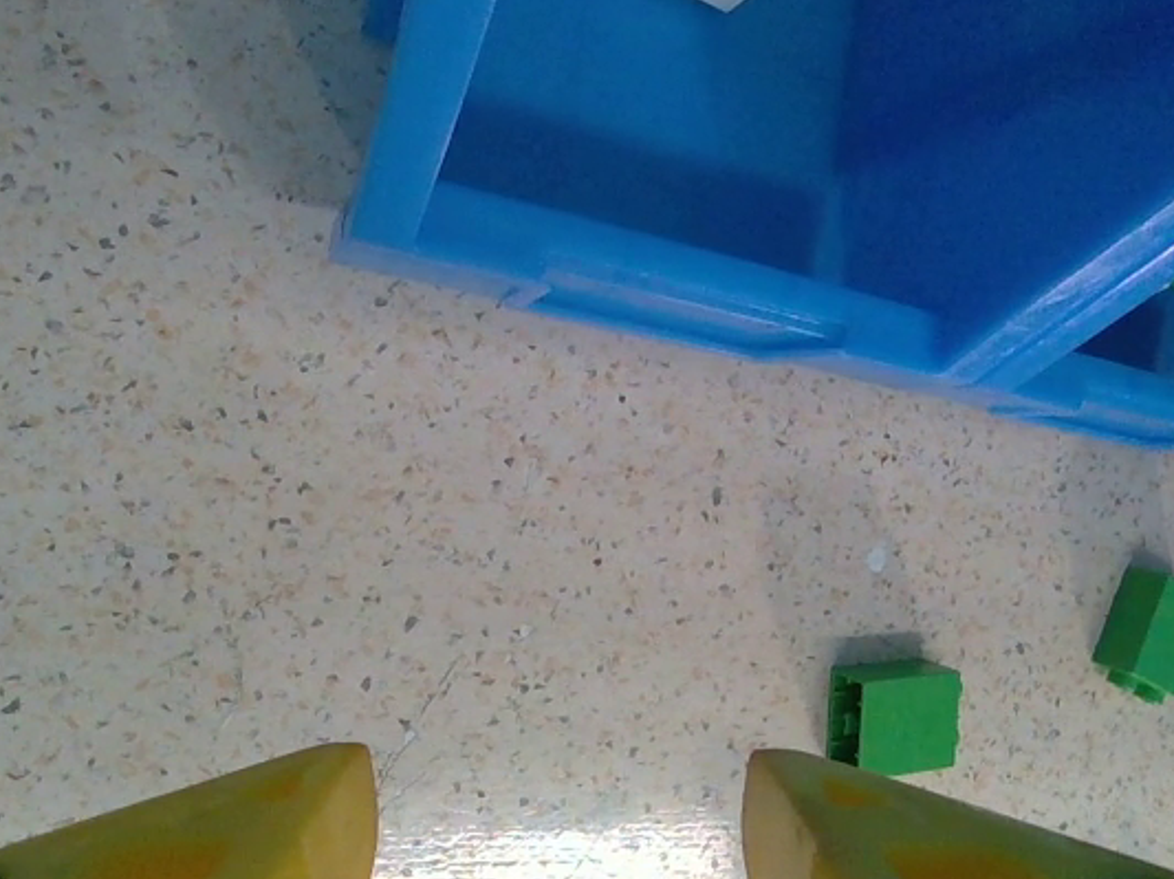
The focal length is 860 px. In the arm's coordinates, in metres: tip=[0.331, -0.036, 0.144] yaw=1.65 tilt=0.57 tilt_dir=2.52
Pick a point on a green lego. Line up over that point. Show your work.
Green lego: pixel (1159, 622)
Where the gripper would land: (361, 590)
Offset right in the image ≈ 0.275 m
Offset up in the image ≈ -0.026 m
Image right, in the arm's axes = (cos(yaw), sin(yaw)) = (cos(1.65), sin(1.65)) = (-0.079, 0.997)
Image up, in the arm's axes = (-sin(yaw), cos(yaw)) = (-0.997, -0.079)
Move = offset right * image right + offset up * image up = 0.275 * (-0.079, 0.997) + (-0.026) * (-0.997, -0.079) = (0.004, 0.276) m
Goal = tip + move = (0.331, -0.036) + (0.004, 0.276) = (0.335, 0.240) m
Distance to move = sqrt(0.004^2 + 0.276^2) = 0.276 m
Lined up before the move (within 0.02 m)? 0.276 >= 0.02, so no
